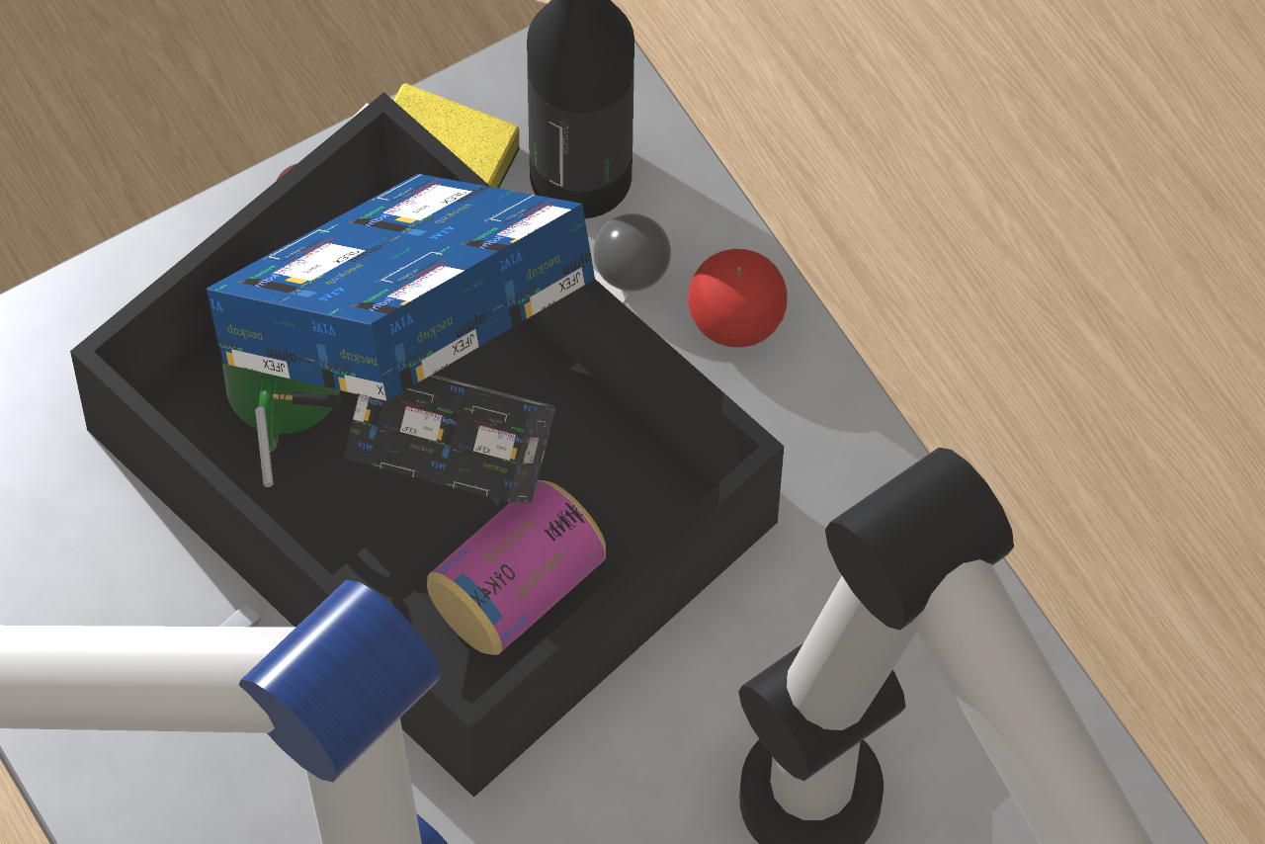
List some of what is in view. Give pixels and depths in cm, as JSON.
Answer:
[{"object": "ball", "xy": [632, 252], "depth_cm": 323.5}]

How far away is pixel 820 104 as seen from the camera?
4076mm

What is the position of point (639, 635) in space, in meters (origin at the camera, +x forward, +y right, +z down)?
(3.133, 0.005, 0.149)

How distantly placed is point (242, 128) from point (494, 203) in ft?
3.18

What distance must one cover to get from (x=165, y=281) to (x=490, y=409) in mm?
264

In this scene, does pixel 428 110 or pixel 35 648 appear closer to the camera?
pixel 35 648

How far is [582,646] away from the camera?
3.05 m

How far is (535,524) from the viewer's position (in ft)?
10.20

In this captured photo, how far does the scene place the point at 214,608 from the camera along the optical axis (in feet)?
10.37

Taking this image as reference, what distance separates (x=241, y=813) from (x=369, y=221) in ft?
1.38

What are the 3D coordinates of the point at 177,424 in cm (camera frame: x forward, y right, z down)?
(322.4, -32.7, 0.2)

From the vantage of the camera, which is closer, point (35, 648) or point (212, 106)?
point (35, 648)

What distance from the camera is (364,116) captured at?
3207 mm

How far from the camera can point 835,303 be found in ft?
13.06

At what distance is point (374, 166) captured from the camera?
3.26m

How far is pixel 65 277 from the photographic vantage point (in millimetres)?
3283

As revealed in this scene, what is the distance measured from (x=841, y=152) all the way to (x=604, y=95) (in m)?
0.91

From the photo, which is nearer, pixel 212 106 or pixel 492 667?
pixel 492 667
